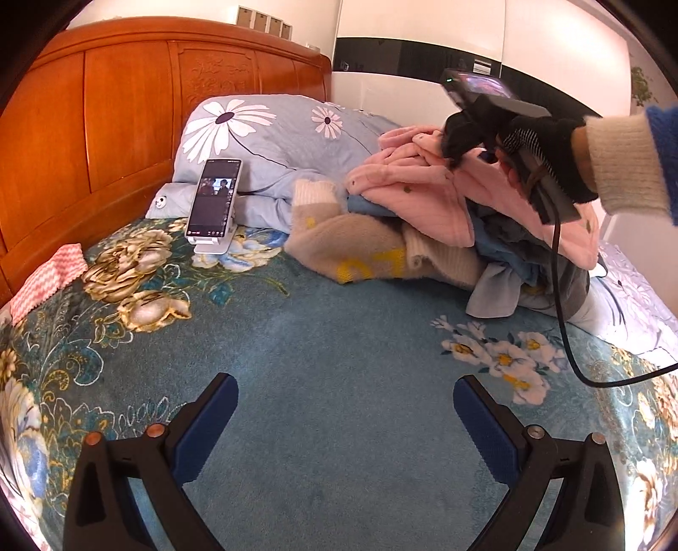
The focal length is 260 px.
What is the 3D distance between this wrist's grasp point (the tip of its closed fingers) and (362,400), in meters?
0.122

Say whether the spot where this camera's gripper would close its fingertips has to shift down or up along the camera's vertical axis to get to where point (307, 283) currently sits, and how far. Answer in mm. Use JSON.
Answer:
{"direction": "up", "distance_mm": 57}

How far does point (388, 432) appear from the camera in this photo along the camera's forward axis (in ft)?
0.691

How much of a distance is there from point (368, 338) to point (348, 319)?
3.6cm

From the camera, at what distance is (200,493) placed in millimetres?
141

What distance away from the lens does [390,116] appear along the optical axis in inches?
46.14

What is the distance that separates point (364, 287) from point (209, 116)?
50.2cm

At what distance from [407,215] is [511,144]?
184 millimetres

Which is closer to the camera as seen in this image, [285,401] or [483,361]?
[285,401]

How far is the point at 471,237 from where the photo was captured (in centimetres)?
29.0

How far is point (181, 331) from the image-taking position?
0.881 ft

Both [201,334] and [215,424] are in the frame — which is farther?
[201,334]

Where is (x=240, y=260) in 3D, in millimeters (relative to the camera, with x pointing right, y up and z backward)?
(-164, 64, -393)

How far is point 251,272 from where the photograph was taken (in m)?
0.369

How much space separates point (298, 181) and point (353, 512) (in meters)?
0.449

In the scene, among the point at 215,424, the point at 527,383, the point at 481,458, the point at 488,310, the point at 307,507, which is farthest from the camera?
the point at 488,310

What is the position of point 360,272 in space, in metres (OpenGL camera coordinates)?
(0.025, 0.039, -0.369)

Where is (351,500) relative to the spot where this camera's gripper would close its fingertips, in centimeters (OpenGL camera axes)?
(0.7, -12.0, -2.9)

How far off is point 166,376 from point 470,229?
15.22 inches

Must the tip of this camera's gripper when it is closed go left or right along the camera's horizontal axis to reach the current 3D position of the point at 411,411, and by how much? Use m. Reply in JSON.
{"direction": "right", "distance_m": 0.066}

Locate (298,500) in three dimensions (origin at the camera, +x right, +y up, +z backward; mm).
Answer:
(-34, -152, -155)

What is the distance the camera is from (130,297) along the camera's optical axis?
11.59 inches

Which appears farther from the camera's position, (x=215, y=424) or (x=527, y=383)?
(x=527, y=383)

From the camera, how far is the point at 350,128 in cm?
69.2

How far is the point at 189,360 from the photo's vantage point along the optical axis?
0.240 metres

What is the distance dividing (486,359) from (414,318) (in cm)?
10.9

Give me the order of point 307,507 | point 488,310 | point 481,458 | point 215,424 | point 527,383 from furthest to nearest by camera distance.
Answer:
point 488,310, point 527,383, point 481,458, point 307,507, point 215,424
